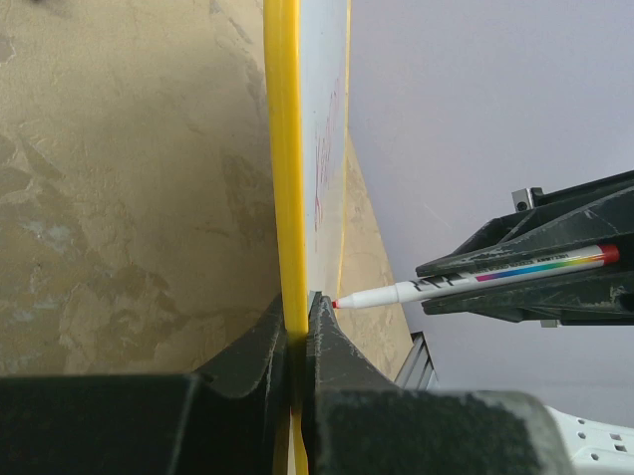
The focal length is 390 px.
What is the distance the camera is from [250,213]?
12.94 inches

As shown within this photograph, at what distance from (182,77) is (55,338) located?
0.212 metres

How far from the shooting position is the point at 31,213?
17.3 cm

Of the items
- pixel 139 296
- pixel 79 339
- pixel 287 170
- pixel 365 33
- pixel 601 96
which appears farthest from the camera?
pixel 365 33

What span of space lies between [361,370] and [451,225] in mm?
608

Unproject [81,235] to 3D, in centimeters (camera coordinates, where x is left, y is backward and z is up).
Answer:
(11.5, -19.0, 0.1)

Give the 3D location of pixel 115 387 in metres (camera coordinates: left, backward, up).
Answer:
(0.017, -0.033, -0.013)

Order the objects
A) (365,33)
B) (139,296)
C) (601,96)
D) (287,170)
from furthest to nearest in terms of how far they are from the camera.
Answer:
(365,33) → (601,96) → (139,296) → (287,170)

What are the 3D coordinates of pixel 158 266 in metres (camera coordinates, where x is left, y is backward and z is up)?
(0.092, -0.227, -0.017)

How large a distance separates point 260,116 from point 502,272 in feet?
0.975

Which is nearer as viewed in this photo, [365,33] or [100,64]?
[100,64]

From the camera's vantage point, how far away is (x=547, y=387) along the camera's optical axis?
0.625 meters

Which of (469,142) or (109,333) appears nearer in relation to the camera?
(109,333)

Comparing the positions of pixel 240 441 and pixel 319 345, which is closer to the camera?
pixel 240 441

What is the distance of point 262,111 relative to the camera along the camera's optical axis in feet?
1.320

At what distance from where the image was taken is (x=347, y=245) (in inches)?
20.18

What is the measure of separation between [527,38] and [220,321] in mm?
614

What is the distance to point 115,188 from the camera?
0.707 ft

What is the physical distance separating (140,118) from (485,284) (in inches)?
8.82

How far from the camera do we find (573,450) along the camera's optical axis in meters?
0.030

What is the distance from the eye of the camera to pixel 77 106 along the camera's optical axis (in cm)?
20.9

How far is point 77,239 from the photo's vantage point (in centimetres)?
18.8

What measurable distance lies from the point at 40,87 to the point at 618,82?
67.8 cm
